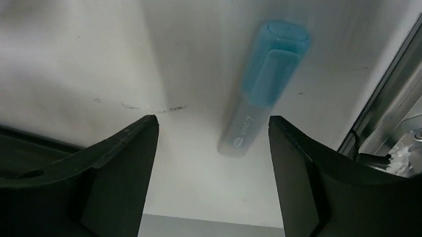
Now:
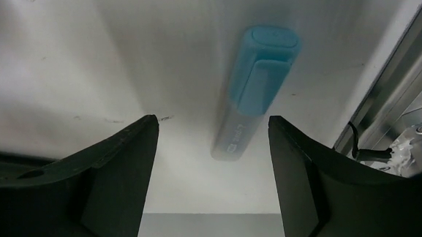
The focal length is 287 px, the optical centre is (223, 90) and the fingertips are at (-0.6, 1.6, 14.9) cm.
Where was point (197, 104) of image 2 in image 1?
[210, 94]
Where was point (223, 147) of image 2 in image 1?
[230, 140]
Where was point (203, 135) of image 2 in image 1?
[211, 129]
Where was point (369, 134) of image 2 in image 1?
[370, 142]
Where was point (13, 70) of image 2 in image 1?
[49, 47]
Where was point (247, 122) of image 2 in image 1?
[256, 114]
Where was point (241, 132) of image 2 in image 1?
[249, 125]
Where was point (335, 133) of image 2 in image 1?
[338, 139]
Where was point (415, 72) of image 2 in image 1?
[415, 79]
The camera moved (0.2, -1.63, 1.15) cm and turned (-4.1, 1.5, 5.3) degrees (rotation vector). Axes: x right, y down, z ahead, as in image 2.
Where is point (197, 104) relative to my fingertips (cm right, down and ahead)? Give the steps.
Same point in image 1: (210, 94)
Lens distortion: small
Without the rotation = (210, 94) rotated by (4.1, -1.5, -5.3) degrees = (202, 75)
Shift in y = 75 - 104 = -29 px
Pixels from centre = 75 - 90 = -15 px
Depth = (focal length * move down - pixels from centre * move ahead) / shift = (287 * (-1.63) - (-15) * 1.15) / (-29) = (-467.81 - (-17.25)) / (-29) = -450.56 / (-29) = 15.5 cm
Right of the camera = (x - centre x) * depth / focal length = (197 - 223) * 15.5 / 287 = -1.4 cm
Down from the camera = (y - centre y) * depth / focal length = (104 - 90) * 15.5 / 287 = 0.8 cm
From the fingertips = (right, down, depth) - fingertips = (-1.4, 0.8, 15.5) - (-0.6, 1.6, 14.9) = (-0.8, -0.8, 0.6) cm
If I closed now, would that point be between the fingertips? maybe
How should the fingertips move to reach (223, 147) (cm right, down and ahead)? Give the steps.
Same point in image 1: (230, 140)
Lens distortion: small
Without the rotation = (230, 140) rotated by (4.1, -1.5, -5.3) degrees = (226, 119)
Shift in y = 119 - 147 = -28 px
Pixels from centre = 119 - 90 = 29 px
Depth = (focal length * move down - pixels from centre * move ahead) / shift = (287 * (-1.63) - 29 * 1.15) / (-28) = (-467.81 - 33.35) / (-28) = -501.16 / (-28) = 17.9 cm
Right of the camera = (x - centre x) * depth / focal length = (223 - 223) * 17.9 / 287 = 0.0 cm
Down from the camera = (y - centre y) * depth / focal length = (147 - 90) * 17.9 / 287 = 3.6 cm
From the fingertips = (right, down, depth) - fingertips = (0.0, 3.6, 17.9) - (-0.6, 1.6, 14.9) = (0.6, 2.0, 3.0) cm
If I closed now, would that point be between the fingertips? no
